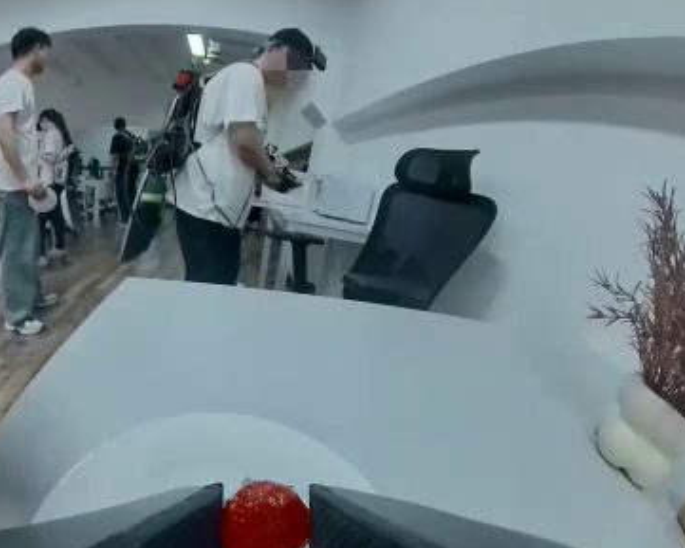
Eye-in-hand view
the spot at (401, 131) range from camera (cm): 167
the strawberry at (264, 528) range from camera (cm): 8
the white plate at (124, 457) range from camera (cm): 9
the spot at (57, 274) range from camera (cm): 176
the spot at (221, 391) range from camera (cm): 16
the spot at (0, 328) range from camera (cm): 93
